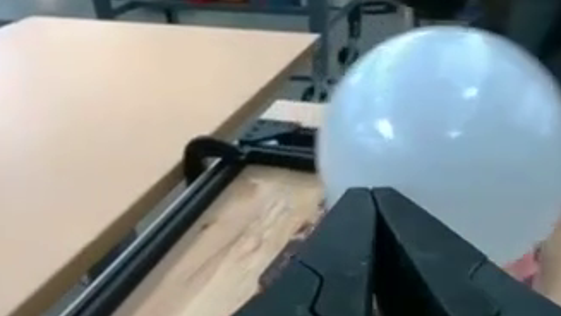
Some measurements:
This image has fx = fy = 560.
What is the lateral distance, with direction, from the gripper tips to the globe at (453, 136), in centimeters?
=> Best guess: 1.6 cm right.
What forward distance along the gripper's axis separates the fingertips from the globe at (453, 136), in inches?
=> Around 0.3 in forward.
